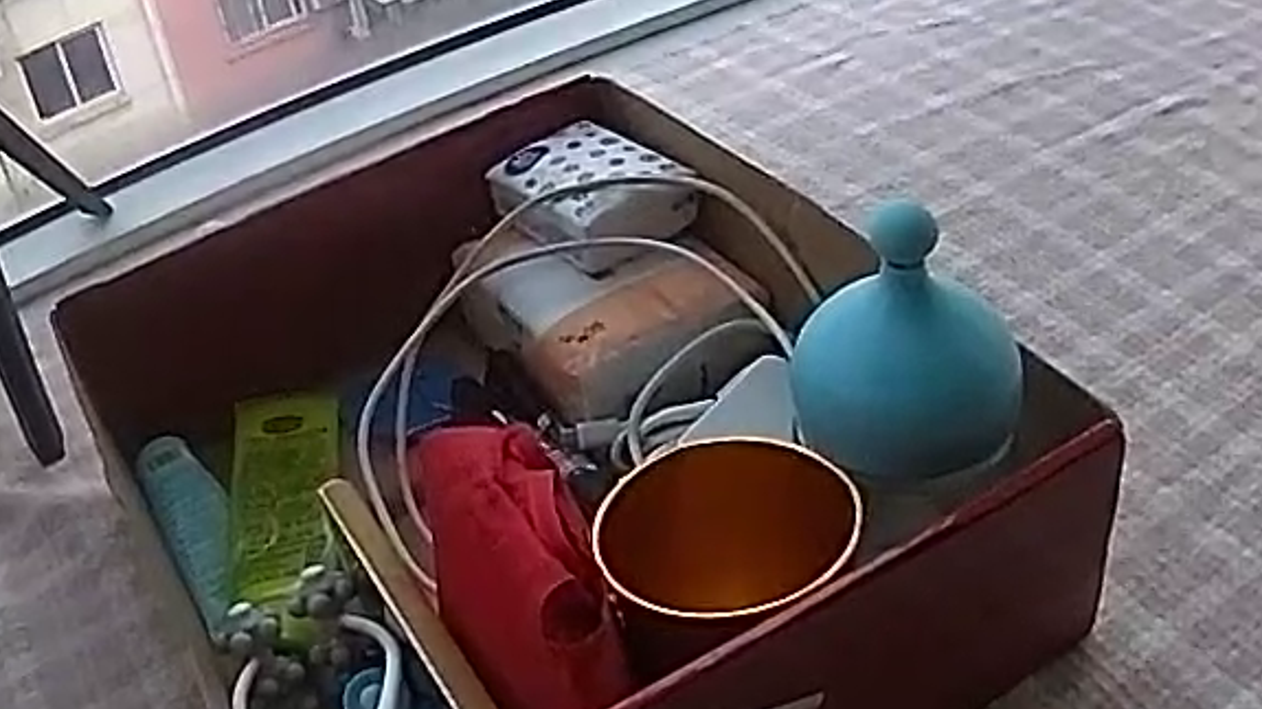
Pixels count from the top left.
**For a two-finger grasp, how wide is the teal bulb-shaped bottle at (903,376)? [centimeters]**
Roughly 6.1 centimeters.

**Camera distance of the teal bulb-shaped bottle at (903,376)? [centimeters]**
It's about 34.5 centimeters away.

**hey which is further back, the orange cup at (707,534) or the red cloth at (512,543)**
The more distant is the orange cup.

